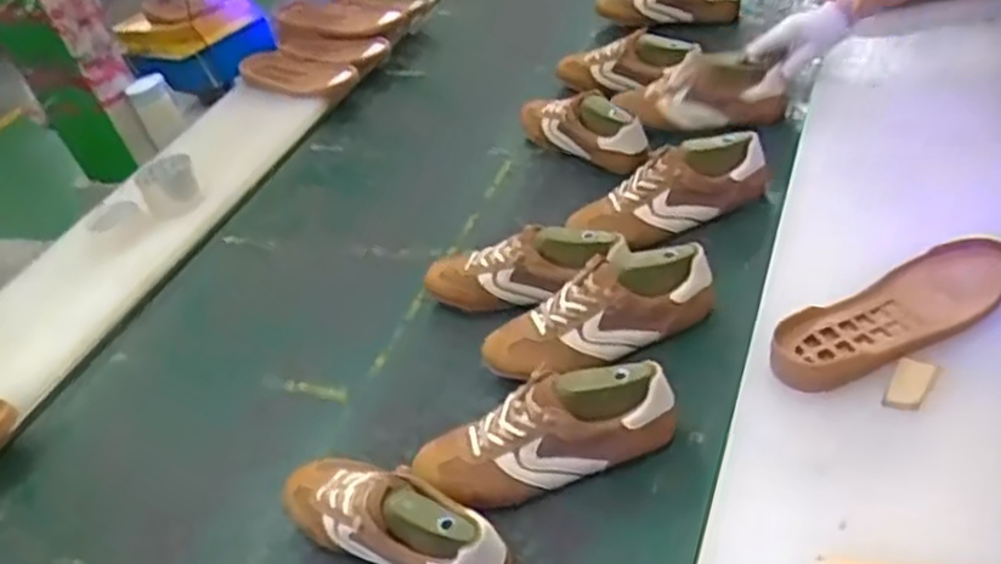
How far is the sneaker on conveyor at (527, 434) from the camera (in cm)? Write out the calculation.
Edge pixels: (413, 474), (666, 374)
True size ≈ 26.0 cm
Size in pixels = √((666 - 413)² + (474 - 374)²) = 272 px
Focal length ≈ 840 px
Depth = focal length × true size / size in pixels = 840 × 26.0 / 272 = 80.3 cm
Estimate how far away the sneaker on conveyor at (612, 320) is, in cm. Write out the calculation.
Edge pixels: (483, 362), (707, 263)
True size ≈ 26.8 cm
Size in pixels = √((707 - 483)² + (362 - 263)²) = 245 px
Depth = focal length × true size / size in pixels = 840 × 26.8 / 245 = 91.9 cm
